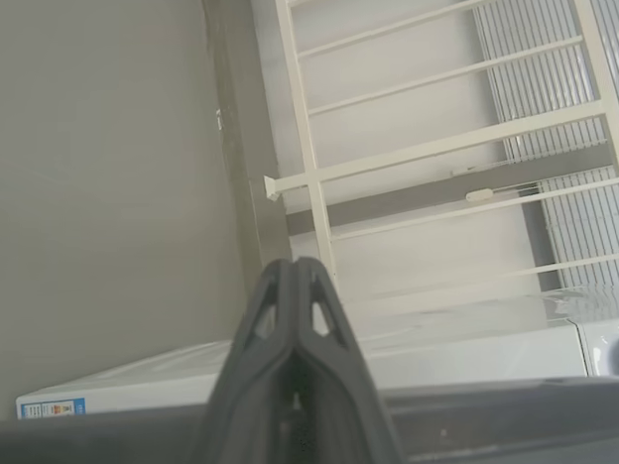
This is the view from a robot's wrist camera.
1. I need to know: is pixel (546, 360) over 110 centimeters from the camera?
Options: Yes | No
No
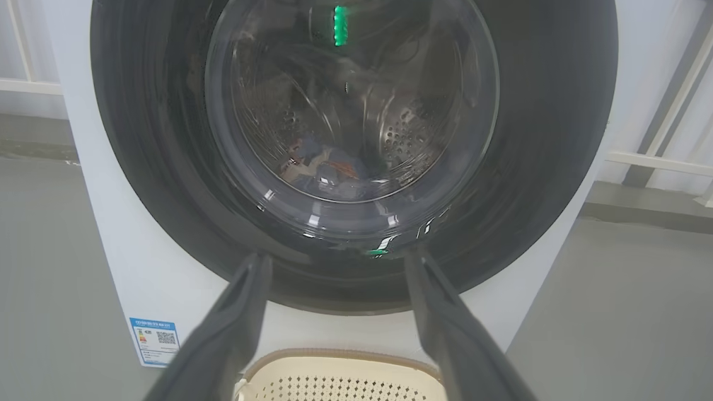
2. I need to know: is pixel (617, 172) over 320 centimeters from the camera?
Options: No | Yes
No
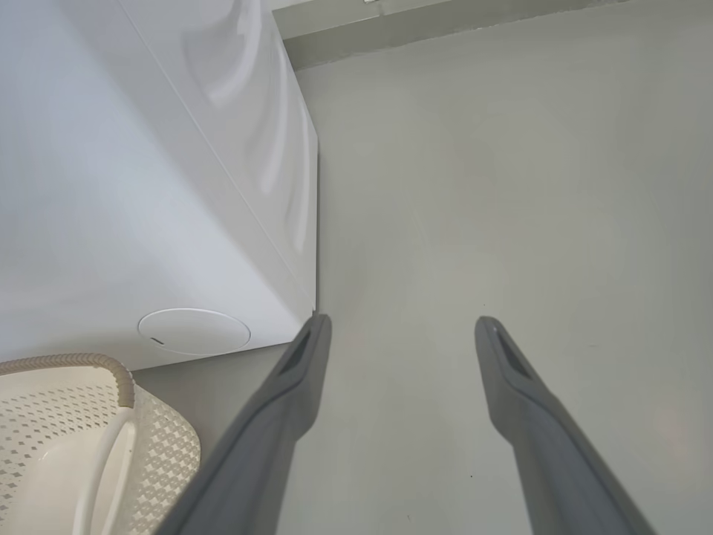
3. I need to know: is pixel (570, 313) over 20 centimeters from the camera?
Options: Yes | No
Yes
